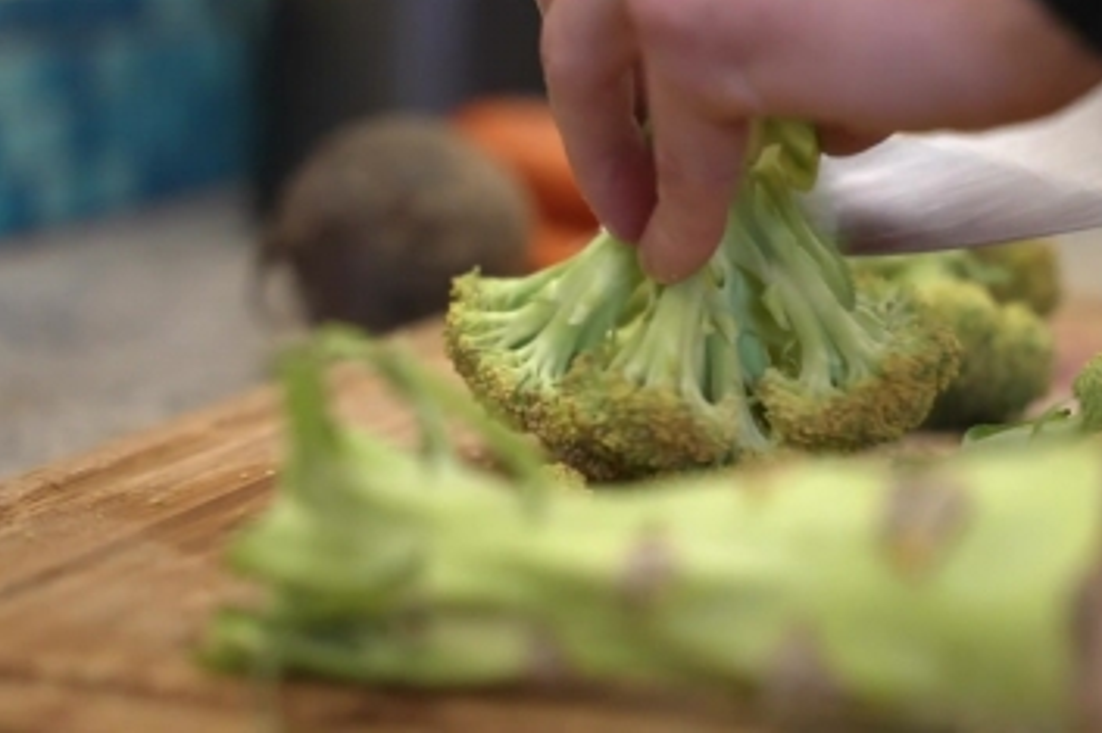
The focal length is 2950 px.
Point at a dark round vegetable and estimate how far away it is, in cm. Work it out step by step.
Position in the image: (394, 223)
Opposite edges: (260, 254), (526, 191)
Size in pixels = √((526 - 260)² + (254 - 191)²) = 273 px
True size ≈ 7.7 cm
Distance from the camera = focal length × true size / size in pixels = 2950 × 7.7 / 273 = 83.2 cm
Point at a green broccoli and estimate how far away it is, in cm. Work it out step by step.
Position in the image: (703, 341)
Opposite edges: (454, 360), (953, 335)
Size in pixels = √((953 - 454)² + (360 - 335)²) = 500 px
True size ≈ 9.8 cm
Distance from the camera = focal length × true size / size in pixels = 2950 × 9.8 / 500 = 57.8 cm
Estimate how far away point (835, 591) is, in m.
0.44
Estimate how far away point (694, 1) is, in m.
0.50
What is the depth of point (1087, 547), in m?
0.43
